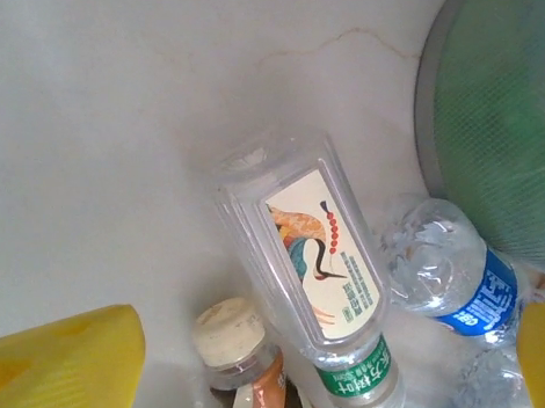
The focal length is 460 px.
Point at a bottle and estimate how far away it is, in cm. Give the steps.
Position in the image: (449, 277)
Edge pixels: (434, 317), (475, 231)
Span in the image = √((475 − 434)² + (317 − 231)²) = 95 px
True span ≈ 5.0 cm
Distance from the camera = focal length × true span ÷ span in the image = 460 × 5.0 ÷ 95 = 24.2 cm
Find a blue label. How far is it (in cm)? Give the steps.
Position in the image: (489, 308)
Edge pixels: (460, 333), (510, 267)
Span in the image = √((510 − 460)² + (333 − 267)²) = 83 px
True span ≈ 4.8 cm
Distance from the camera = focal length × true span ÷ span in the image = 460 × 4.8 ÷ 83 = 26.6 cm
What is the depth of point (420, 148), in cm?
28.5
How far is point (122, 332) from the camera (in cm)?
8.6
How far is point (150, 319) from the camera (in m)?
0.214
